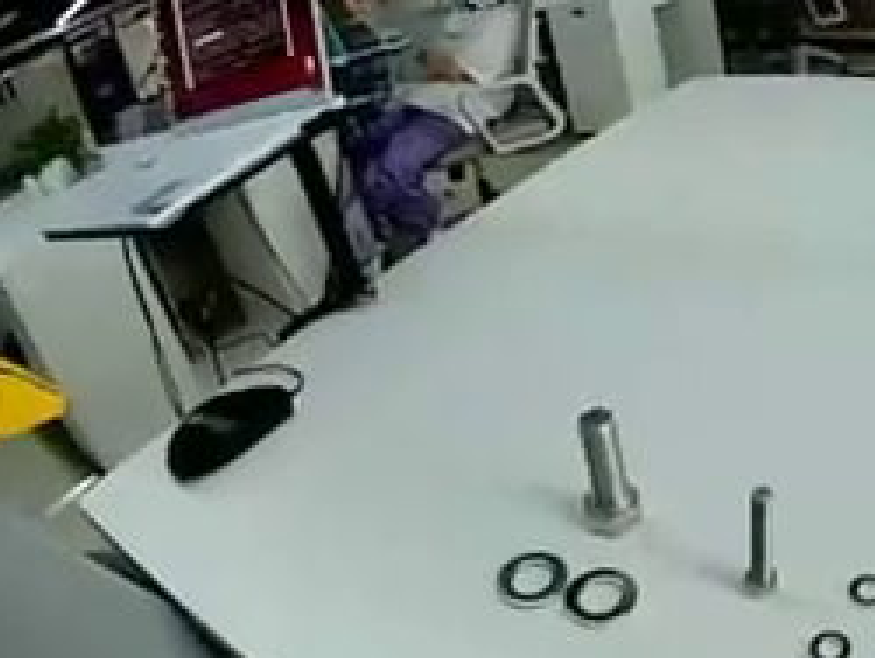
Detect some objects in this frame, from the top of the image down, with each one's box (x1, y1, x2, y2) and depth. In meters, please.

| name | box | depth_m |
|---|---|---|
| black computer mouse | [168, 385, 298, 483] | 0.552 |
| silver metal bolt | [578, 406, 640, 536] | 0.368 |
| silver metal bolt | [742, 486, 777, 595] | 0.309 |

